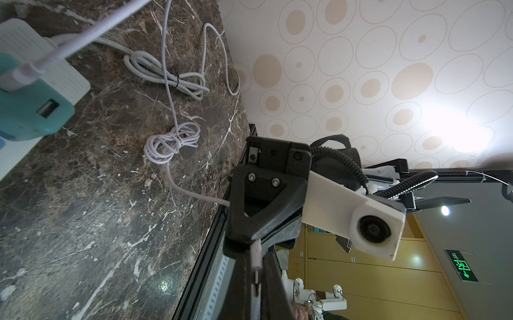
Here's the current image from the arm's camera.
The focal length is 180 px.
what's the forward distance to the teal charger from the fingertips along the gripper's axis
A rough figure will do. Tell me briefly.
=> Something like 5 centimeters.
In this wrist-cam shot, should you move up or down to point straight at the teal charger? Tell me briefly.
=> Shift up.
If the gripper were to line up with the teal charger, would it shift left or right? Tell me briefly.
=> left
